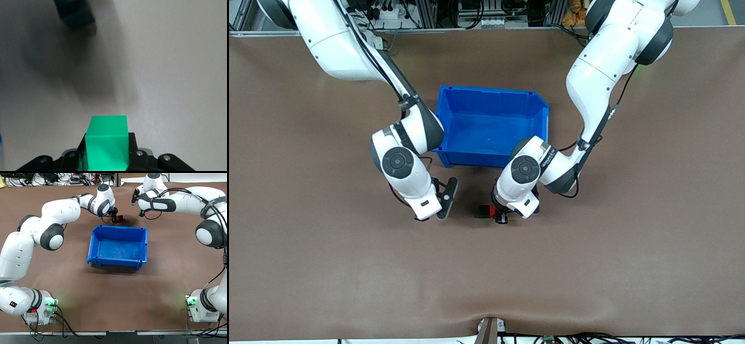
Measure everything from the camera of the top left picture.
In the actual world, the black cube near <77, 13> is how far from the green cube near <107, 144>?
A) 5.6 inches B) 2.8 inches
-> A
how far away is the green cube near <107, 144> from the camera in this shot
A) 1.2 inches B) 5.0 inches C) 2.4 inches
-> B
is the camera less than 19 inches away from point <74, 94>
A) No B) Yes
-> B
Is it point <179, 166> or the black cube near <77, 13> that's closer to the camera?
A) the black cube near <77, 13> B) point <179, 166>
-> B
Taking depth into account, what's the distance between point <179, 166> and point <33, 83>?
A) 8.3 inches B) 38.5 inches C) 17.9 inches D) 83.1 inches
-> A
How far is point <33, 83> from me, looking through this camera?
A) 5.5 inches B) 8.9 inches
-> B
